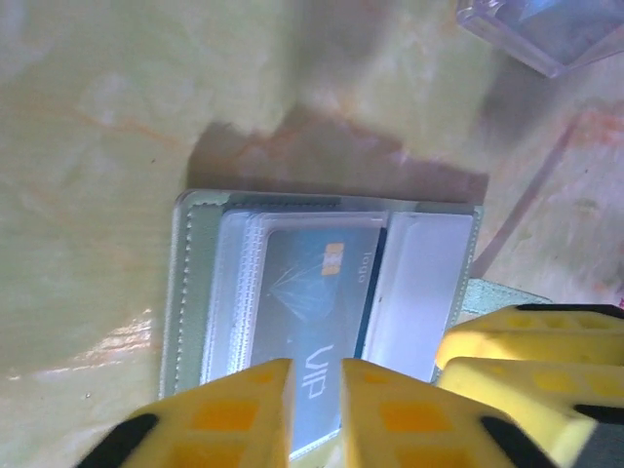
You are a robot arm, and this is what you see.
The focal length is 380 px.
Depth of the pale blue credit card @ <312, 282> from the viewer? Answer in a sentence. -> Looking through the camera, the pale blue credit card @ <312, 282> is about 4.8 inches away.
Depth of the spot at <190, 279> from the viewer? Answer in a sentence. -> Looking through the camera, the spot at <190, 279> is about 4.0 inches away.
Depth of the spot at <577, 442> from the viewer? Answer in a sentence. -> Looking through the camera, the spot at <577, 442> is about 3.5 inches away.
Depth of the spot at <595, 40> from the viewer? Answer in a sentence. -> Looking through the camera, the spot at <595, 40> is about 7.4 inches away.
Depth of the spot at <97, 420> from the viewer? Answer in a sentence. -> Looking through the camera, the spot at <97, 420> is about 4.1 inches away.
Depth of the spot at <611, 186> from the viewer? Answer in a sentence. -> Looking through the camera, the spot at <611, 186> is about 14.2 inches away.
